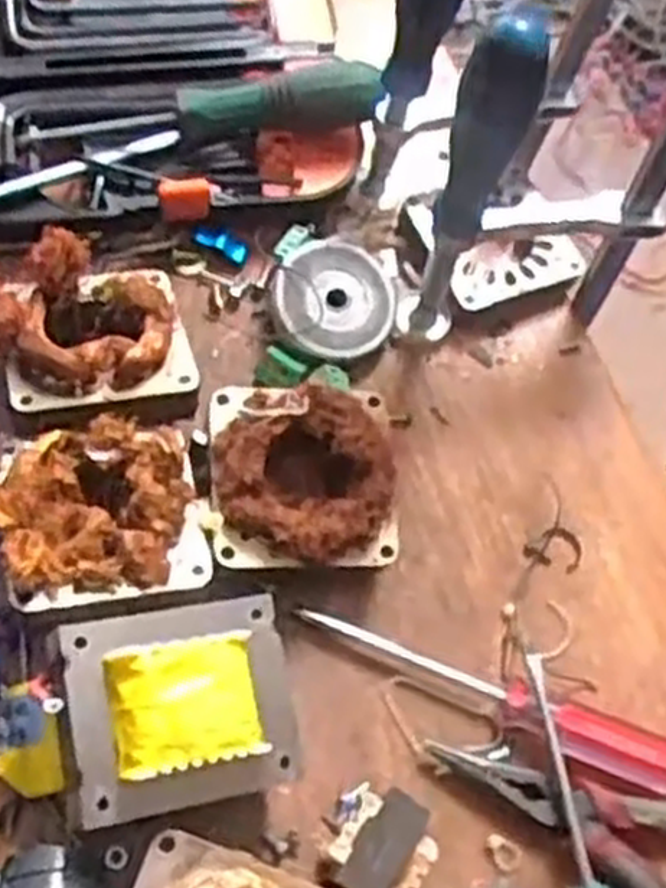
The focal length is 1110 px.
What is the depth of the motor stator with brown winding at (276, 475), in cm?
49.6
